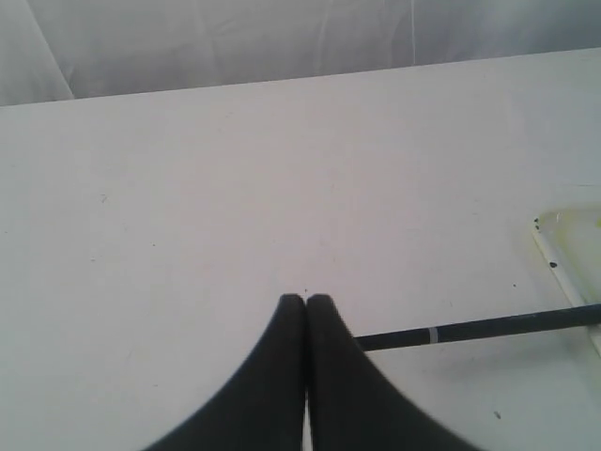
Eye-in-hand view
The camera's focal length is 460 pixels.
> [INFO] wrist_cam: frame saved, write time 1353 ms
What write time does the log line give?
1353 ms
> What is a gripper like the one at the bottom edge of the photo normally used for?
It is used for grasping and picking things up.
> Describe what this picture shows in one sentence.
A dark gripper is over a plain white surface with a thin black rod on the right, next to part of a pale yellowish object with a white edge.
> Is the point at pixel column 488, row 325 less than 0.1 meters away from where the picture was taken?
no
